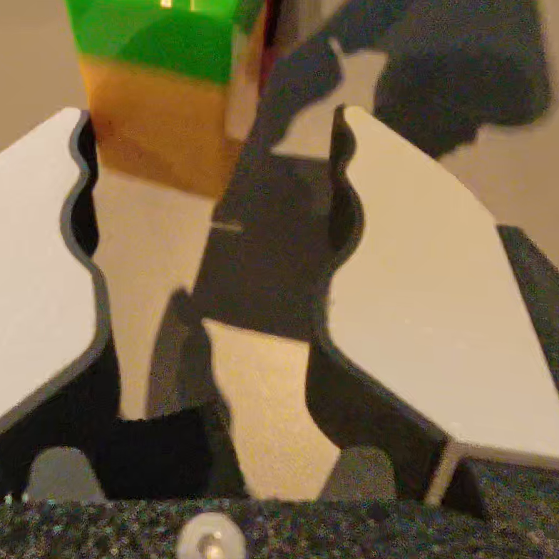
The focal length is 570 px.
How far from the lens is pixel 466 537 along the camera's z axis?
59 millimetres

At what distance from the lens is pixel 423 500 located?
61 millimetres

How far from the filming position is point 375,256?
9.4 centimetres

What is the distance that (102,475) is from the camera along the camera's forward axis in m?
0.059
